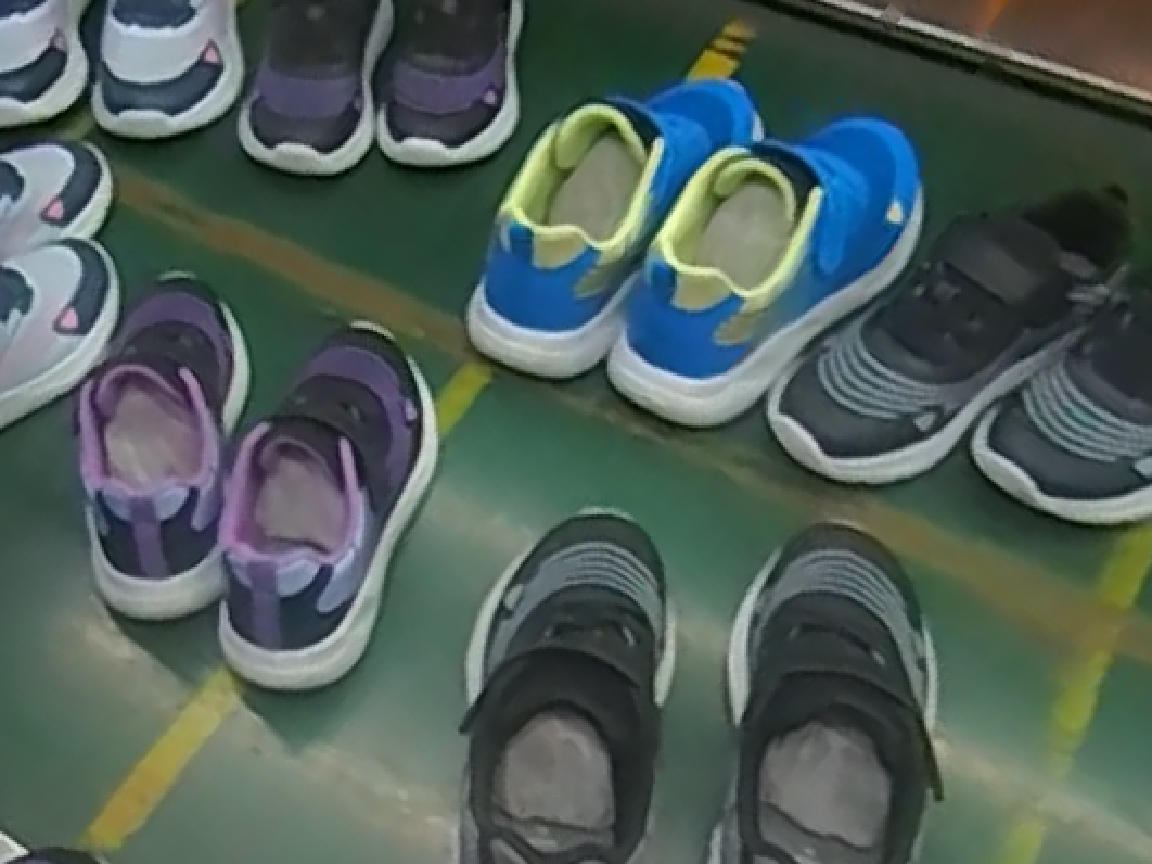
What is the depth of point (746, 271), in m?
0.73
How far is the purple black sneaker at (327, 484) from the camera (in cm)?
69.7
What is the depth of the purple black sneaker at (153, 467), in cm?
72.3
